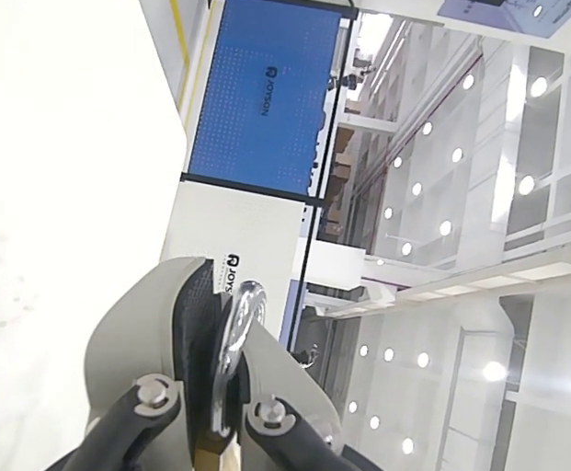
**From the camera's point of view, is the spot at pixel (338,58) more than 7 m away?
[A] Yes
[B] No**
[B] No

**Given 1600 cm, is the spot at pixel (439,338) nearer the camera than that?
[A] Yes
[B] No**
[A] Yes

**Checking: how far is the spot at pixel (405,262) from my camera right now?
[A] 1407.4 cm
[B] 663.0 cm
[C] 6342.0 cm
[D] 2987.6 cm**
[B] 663.0 cm

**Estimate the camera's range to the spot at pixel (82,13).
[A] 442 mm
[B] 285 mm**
[B] 285 mm

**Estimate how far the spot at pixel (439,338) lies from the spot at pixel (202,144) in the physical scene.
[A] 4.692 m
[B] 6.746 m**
[A] 4.692 m

